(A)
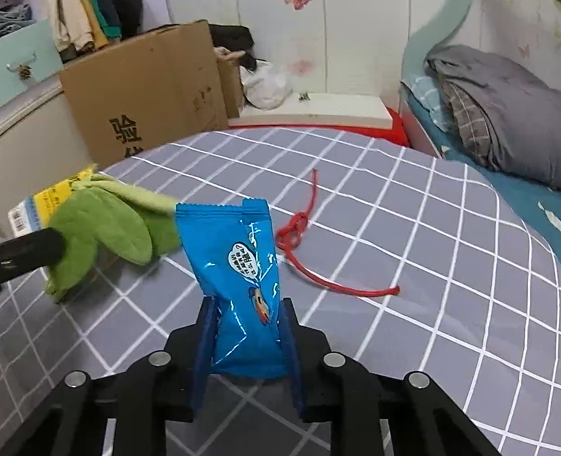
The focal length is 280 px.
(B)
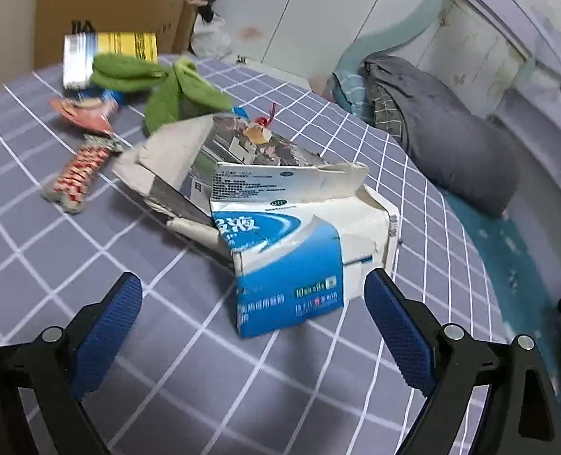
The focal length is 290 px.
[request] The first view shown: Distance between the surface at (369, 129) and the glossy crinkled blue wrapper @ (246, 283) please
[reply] 42.9 in
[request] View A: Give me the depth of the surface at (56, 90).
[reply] 25.2 in
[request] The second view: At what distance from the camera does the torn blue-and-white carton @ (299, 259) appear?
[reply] 5.5 in
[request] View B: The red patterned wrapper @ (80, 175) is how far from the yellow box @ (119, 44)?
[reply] 6.0 in
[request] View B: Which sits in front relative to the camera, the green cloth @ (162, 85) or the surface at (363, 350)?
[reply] The surface at (363, 350)
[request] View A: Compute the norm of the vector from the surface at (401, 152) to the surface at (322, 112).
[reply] 36.7 in
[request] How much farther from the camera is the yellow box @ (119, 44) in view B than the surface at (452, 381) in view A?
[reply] 3.6 in
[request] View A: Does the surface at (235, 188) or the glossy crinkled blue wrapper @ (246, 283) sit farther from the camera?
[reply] The surface at (235, 188)
